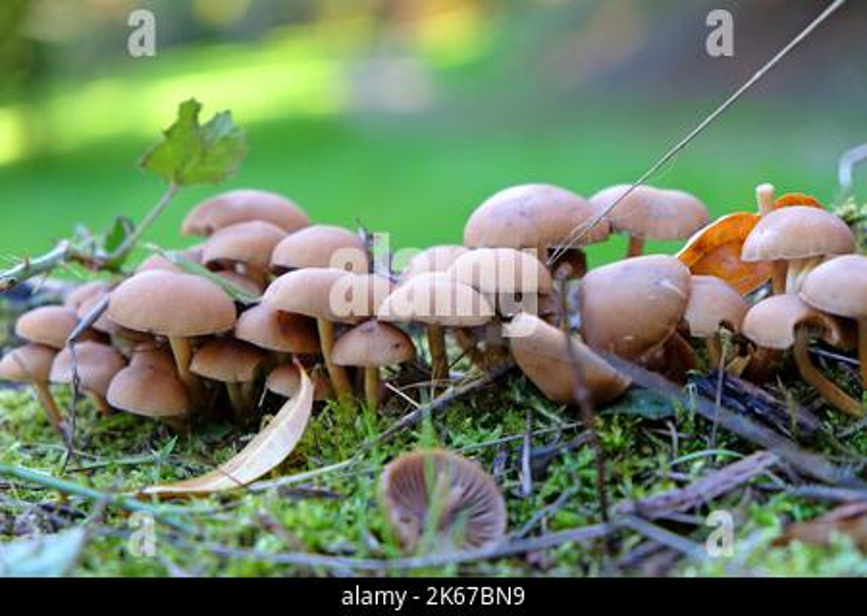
Which of the two, the small mushroom at (x=174, y=314) or the green leaf at (x=197, y=149), is further from the camera?

green leaf

Quick one: is the green leaf at (x=197, y=149) under 60 mm wide? Return a boolean.

true

Need depth of the mushroom stem at (x=330, y=366) from the camera. In millimeters, please. Number only.

371

i need the depth for the dry brown leaf at (x=253, y=451)
In millimeters, please. Number only.

344

